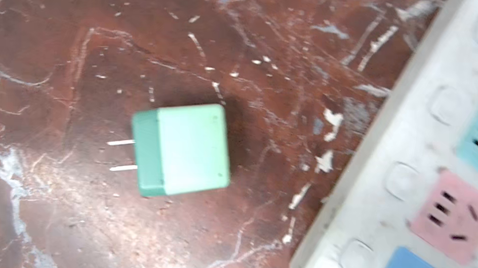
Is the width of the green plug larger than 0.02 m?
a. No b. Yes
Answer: b.
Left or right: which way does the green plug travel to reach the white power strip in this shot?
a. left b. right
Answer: b.
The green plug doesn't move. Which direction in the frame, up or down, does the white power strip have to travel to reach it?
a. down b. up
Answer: b.
